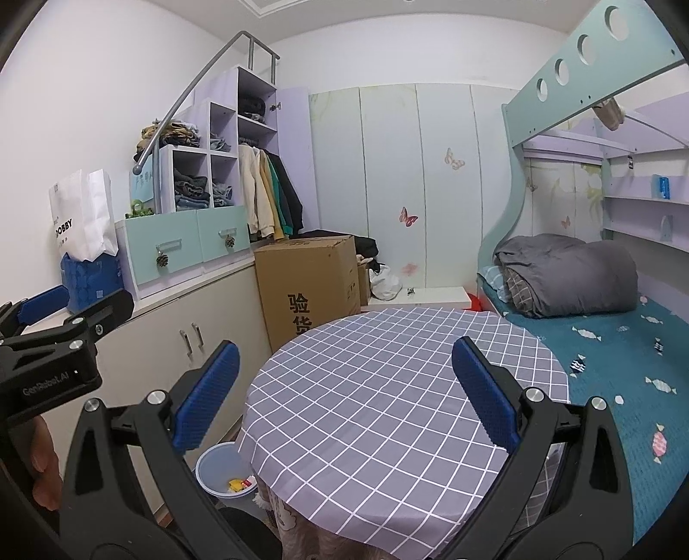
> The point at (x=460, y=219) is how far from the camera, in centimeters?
167
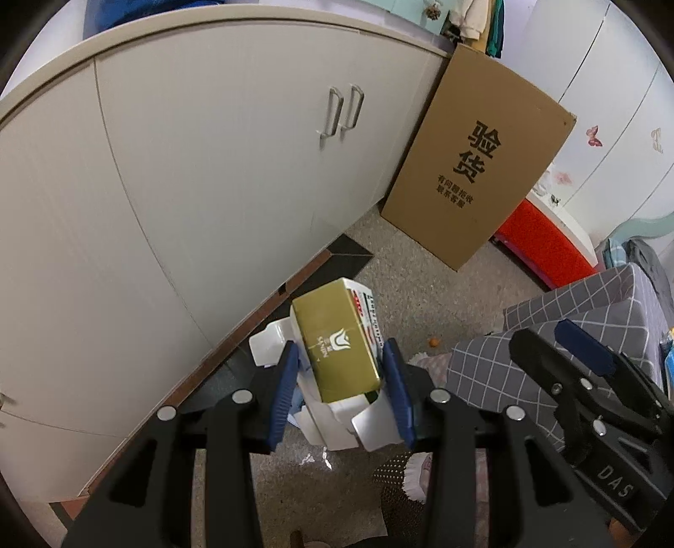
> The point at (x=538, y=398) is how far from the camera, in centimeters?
23
